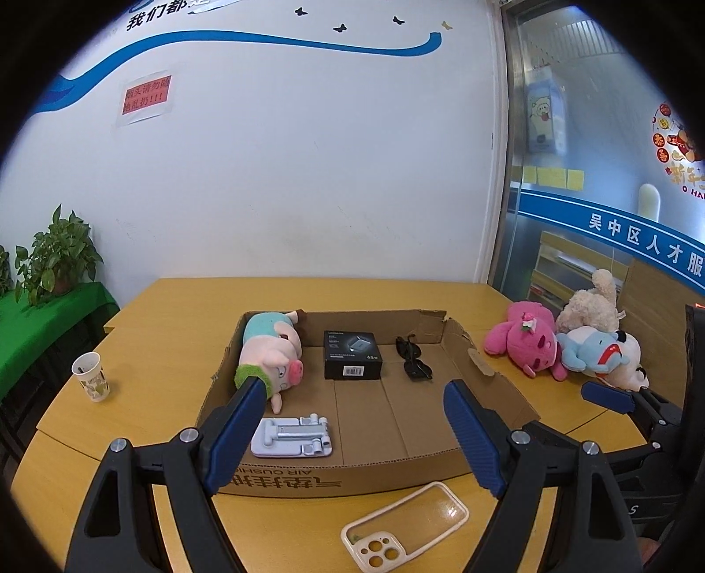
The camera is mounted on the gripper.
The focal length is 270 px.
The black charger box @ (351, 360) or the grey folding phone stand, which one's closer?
the grey folding phone stand

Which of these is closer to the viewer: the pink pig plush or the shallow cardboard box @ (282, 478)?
the shallow cardboard box

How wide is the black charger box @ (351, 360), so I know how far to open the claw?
10.2 cm

